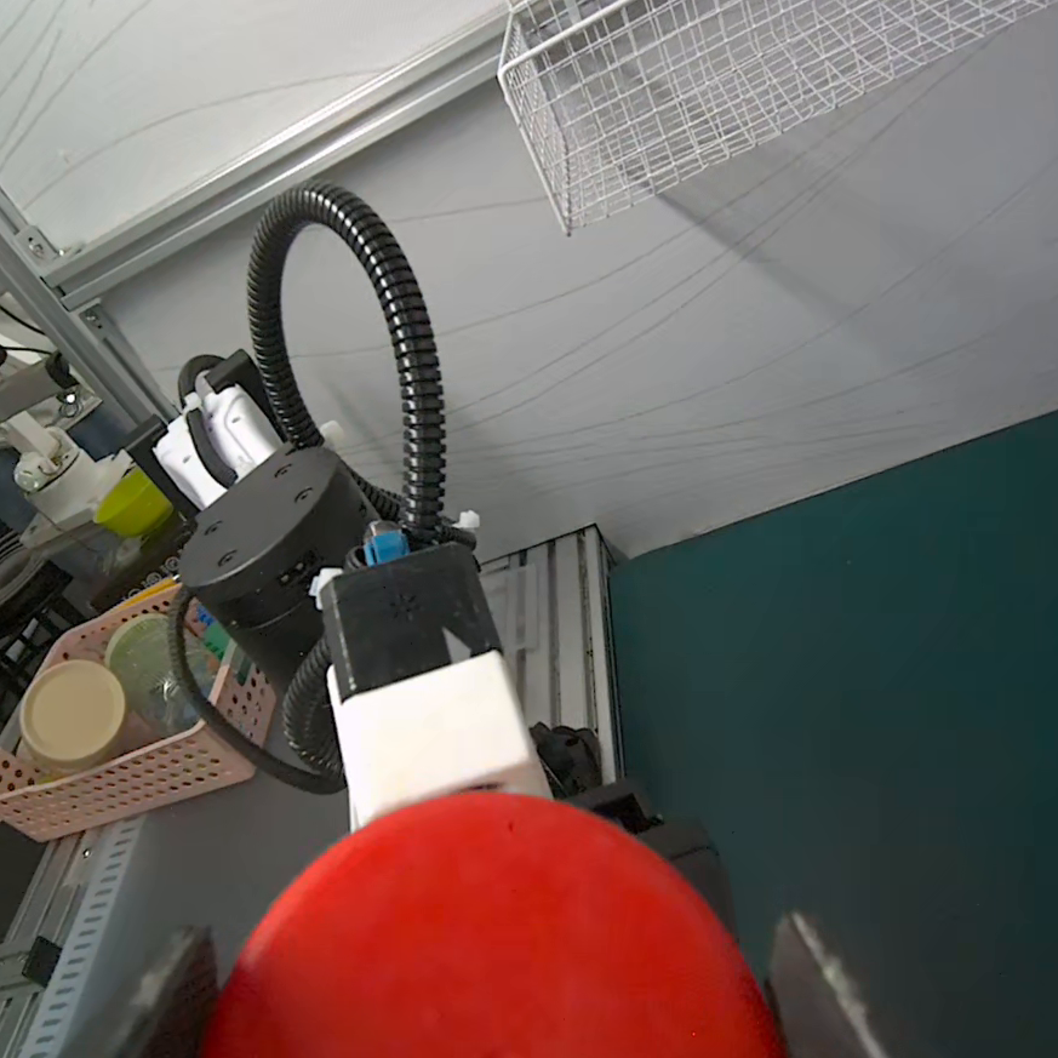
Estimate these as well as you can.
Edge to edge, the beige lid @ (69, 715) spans 88 millimetres.
